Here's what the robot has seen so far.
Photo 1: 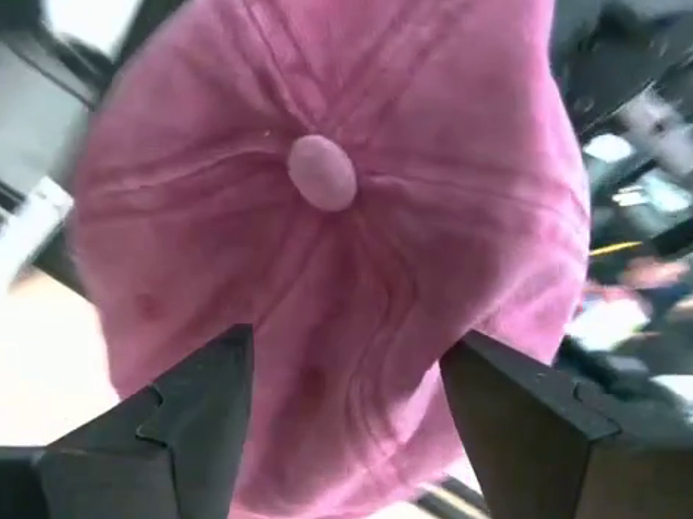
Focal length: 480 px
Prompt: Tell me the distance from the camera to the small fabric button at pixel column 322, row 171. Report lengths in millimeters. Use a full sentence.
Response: In this image, the depth of the small fabric button at pixel column 322, row 171 is roughly 99 mm.

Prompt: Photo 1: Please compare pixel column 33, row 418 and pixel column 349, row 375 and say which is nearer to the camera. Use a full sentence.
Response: Comparing pixel column 33, row 418 with pixel column 349, row 375, the nearer to the camera is pixel column 349, row 375.

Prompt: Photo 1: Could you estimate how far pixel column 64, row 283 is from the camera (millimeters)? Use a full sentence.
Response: Pixel column 64, row 283 lies at roughly 523 mm from the camera.

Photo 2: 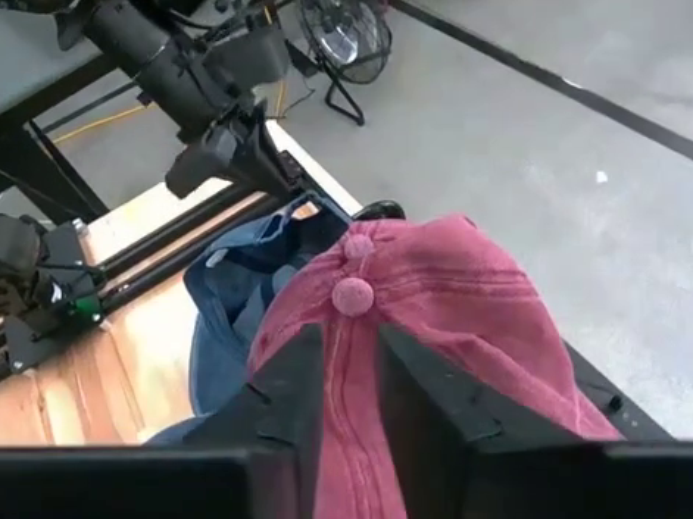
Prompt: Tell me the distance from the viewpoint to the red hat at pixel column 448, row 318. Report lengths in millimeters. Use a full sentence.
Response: Seen from the camera, the red hat at pixel column 448, row 318 lies at a depth of 216 mm.

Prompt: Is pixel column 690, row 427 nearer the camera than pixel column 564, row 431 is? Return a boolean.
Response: false

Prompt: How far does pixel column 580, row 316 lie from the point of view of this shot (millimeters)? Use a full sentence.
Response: In camera coordinates, pixel column 580, row 316 has a depth of 1363 mm.

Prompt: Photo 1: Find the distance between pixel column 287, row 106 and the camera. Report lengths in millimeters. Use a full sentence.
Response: The camera's distance to pixel column 287, row 106 comes out to 101 mm.

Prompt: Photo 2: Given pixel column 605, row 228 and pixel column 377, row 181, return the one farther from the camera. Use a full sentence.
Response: Measured from the camera, the farther of pixel column 605, row 228 and pixel column 377, row 181 is pixel column 377, row 181.

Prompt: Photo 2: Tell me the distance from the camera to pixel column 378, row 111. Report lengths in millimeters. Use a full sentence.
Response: Measured from the camera, pixel column 378, row 111 is 2039 mm away.

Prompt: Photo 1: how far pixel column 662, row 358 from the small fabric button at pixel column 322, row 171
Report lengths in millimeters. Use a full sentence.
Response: In the real scene, pixel column 662, row 358 and the small fabric button at pixel column 322, row 171 are separated by 2875 mm, point to point.

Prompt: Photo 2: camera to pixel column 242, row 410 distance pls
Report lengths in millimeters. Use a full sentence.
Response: The photo places pixel column 242, row 410 at a depth of 64 mm.

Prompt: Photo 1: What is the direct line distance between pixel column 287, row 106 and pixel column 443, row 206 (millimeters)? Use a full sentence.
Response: Pixel column 287, row 106 and pixel column 443, row 206 sit about 39 mm from each other.

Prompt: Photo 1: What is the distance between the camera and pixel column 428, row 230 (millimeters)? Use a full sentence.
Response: The camera sees pixel column 428, row 230 at a depth of 100 mm.

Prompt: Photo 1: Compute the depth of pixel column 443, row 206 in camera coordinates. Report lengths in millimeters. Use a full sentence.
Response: The camera's distance to pixel column 443, row 206 comes out to 99 mm.

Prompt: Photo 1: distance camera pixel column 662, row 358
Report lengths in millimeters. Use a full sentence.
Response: The camera is separated from pixel column 662, row 358 by 2460 mm.

